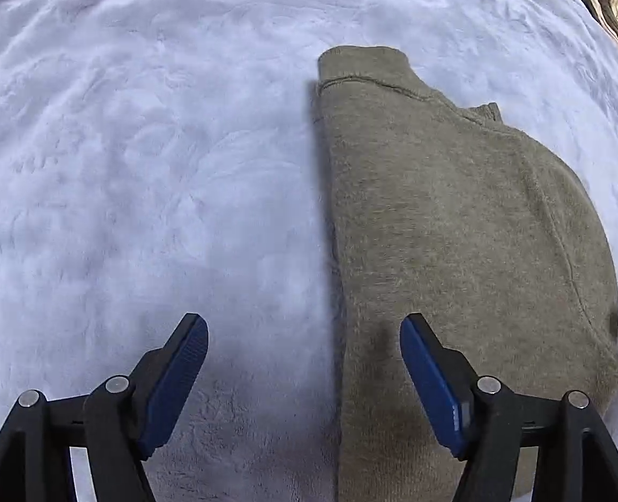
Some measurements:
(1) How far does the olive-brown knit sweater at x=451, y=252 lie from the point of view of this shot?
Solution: 16.3 cm.
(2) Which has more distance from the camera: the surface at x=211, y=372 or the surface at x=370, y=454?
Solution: The surface at x=211, y=372.
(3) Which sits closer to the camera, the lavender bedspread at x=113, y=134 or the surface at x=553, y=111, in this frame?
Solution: The lavender bedspread at x=113, y=134.
